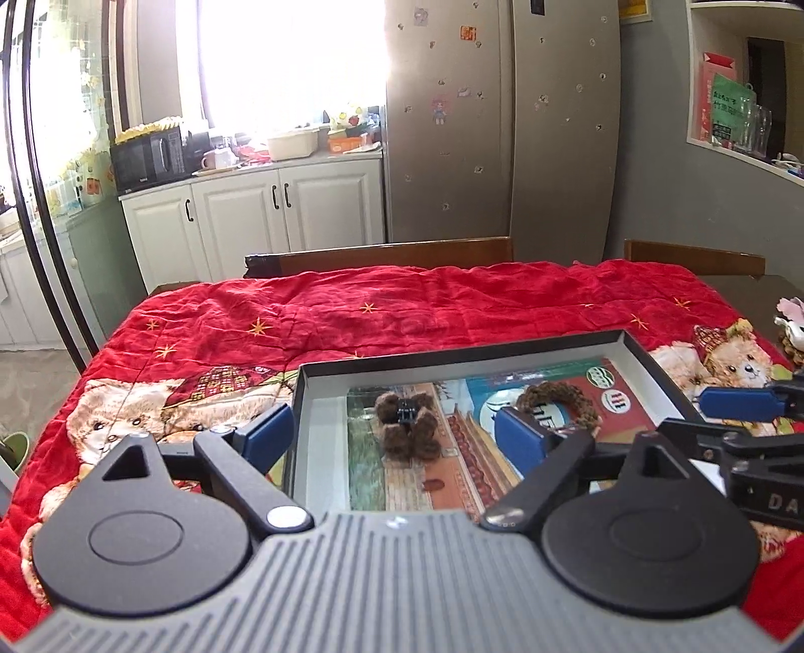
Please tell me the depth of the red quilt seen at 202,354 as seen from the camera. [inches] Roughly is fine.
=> ~15in
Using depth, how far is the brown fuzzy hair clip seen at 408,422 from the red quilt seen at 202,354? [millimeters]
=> ~264mm
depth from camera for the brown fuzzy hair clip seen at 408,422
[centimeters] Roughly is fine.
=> ~26cm
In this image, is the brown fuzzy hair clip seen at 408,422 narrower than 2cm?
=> No
